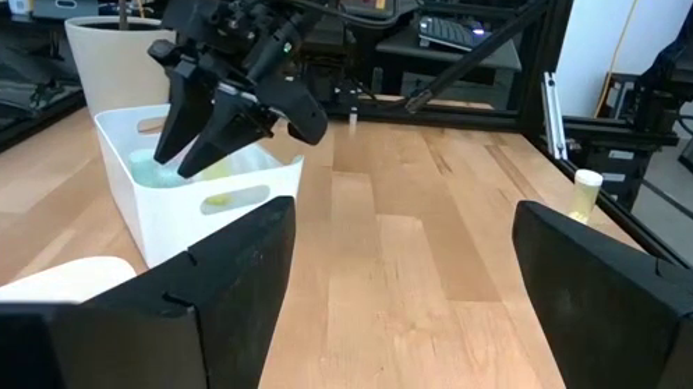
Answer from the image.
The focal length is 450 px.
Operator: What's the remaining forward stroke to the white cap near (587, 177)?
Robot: 341 mm
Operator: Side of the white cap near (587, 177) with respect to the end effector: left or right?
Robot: right
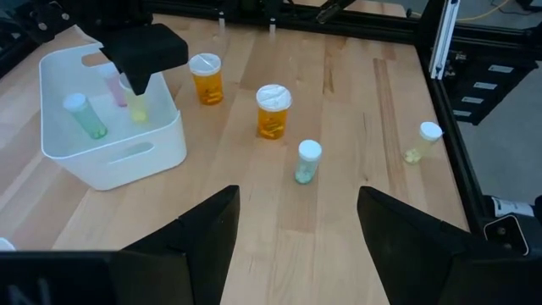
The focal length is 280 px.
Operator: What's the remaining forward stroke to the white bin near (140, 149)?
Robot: 192 mm
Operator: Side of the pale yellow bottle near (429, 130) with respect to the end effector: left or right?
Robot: right
